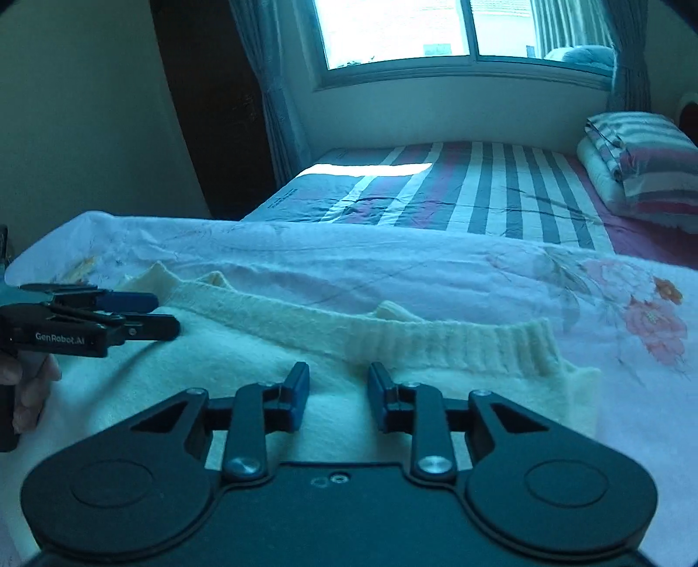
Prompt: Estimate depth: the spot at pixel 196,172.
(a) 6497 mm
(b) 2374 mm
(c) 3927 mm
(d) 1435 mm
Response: b

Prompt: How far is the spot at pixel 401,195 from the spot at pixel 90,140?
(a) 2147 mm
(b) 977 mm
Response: a

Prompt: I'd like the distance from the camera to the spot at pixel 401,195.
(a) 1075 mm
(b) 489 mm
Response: a

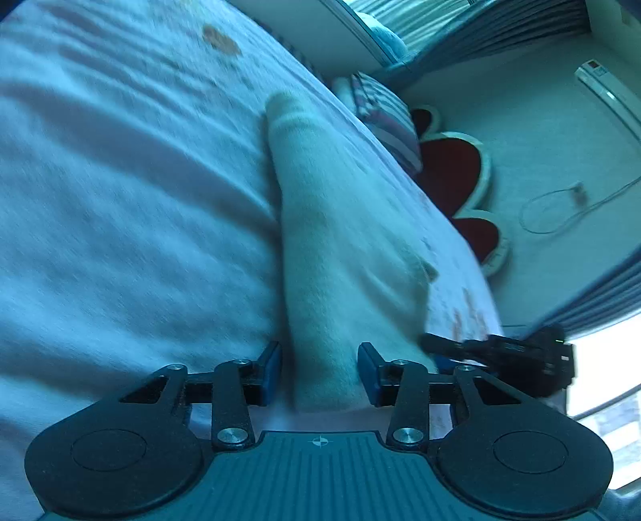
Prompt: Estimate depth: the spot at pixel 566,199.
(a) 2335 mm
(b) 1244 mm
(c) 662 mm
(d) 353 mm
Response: b

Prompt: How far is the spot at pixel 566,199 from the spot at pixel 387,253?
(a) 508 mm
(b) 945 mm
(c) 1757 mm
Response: c

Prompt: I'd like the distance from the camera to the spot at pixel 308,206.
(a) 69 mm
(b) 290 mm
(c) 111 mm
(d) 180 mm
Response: d

